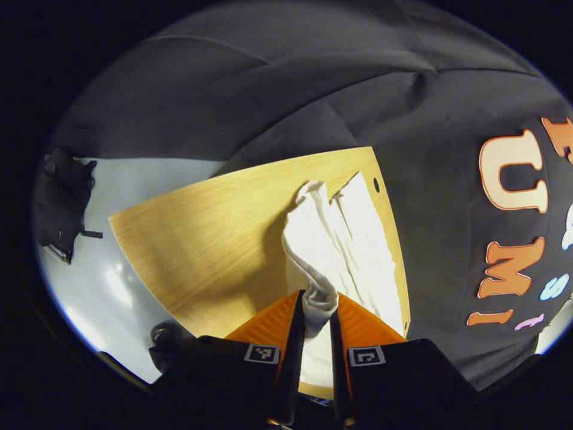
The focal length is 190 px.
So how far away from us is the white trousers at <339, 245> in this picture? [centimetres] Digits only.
29.6
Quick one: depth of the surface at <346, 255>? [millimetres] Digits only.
304
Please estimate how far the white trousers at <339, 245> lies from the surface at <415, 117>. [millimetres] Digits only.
629
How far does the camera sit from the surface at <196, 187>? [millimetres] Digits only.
158
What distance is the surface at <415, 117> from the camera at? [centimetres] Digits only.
49.6
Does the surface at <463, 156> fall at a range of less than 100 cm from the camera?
Yes.
